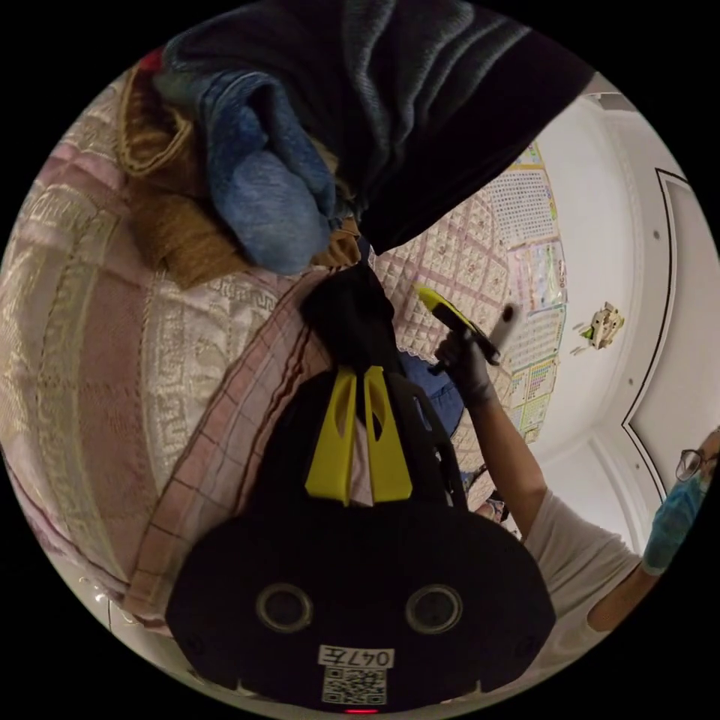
| closest between point (540,298) and point (427,330) | point (427,330) |
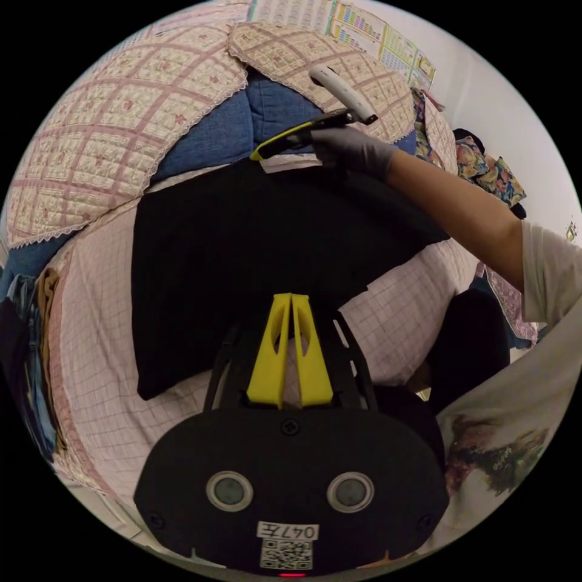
| closest between point (244,190) and point (161,390) | point (161,390) |
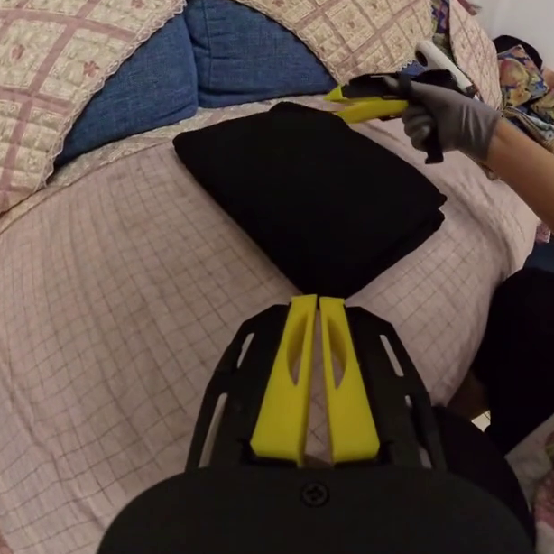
| closest between point (140,239) and point (263,458) | point (263,458) |
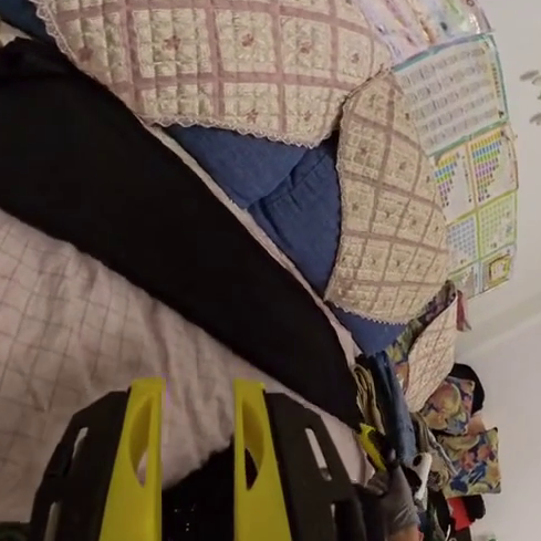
| closest between point (301,170) and point (50,142) | point (50,142) |
